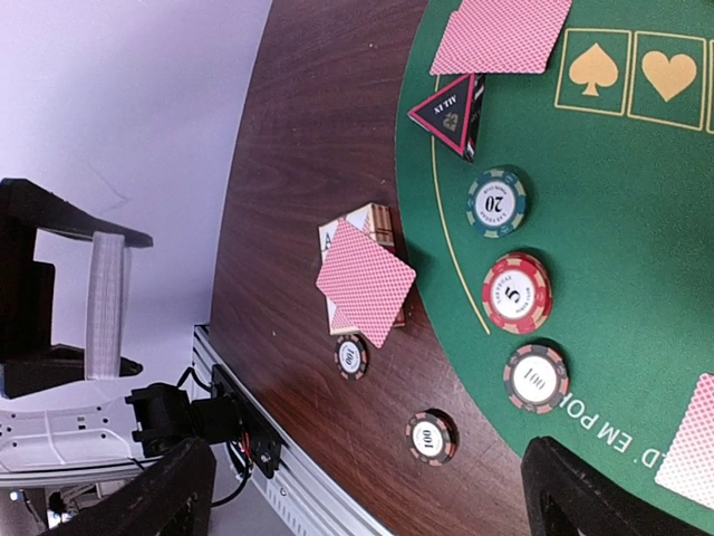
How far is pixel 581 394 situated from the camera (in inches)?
6.84

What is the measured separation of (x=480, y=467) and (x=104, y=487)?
3.100ft

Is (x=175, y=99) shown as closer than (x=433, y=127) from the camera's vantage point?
No

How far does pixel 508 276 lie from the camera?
0.199m

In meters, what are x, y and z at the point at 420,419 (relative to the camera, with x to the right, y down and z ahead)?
(0.041, 0.108, 0.250)

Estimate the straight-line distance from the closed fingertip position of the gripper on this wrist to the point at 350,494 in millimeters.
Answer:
270

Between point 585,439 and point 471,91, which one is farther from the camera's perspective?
point 471,91

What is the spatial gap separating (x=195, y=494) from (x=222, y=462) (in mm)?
547

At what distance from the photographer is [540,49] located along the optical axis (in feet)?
0.610

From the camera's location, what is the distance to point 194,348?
62.3 centimetres

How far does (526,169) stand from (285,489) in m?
0.412

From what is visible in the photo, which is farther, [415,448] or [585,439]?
[415,448]

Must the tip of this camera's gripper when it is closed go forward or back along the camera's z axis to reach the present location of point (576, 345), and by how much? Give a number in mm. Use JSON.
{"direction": "forward", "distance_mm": 87}

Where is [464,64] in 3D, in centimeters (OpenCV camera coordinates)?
(6.9, -13.5, 22.4)

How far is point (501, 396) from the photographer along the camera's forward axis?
21.0 cm

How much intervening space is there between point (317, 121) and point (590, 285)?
301mm

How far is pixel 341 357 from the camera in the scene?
321 mm

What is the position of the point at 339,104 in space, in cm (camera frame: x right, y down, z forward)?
(-2.2, -15.5, 34.4)

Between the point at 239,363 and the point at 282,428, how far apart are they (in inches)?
4.99

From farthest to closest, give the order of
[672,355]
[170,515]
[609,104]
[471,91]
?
1. [471,91]
2. [609,104]
3. [672,355]
4. [170,515]

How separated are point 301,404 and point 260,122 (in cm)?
35.6

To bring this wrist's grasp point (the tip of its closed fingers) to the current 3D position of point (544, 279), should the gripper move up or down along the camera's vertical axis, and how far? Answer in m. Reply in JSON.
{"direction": "up", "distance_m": 0.047}

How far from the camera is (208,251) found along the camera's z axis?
59.6 cm

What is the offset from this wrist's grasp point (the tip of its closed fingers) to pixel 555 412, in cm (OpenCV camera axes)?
(10.7, 2.9, 9.2)

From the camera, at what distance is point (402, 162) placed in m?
0.278

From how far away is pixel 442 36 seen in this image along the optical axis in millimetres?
250

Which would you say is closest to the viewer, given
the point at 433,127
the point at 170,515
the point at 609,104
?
the point at 170,515
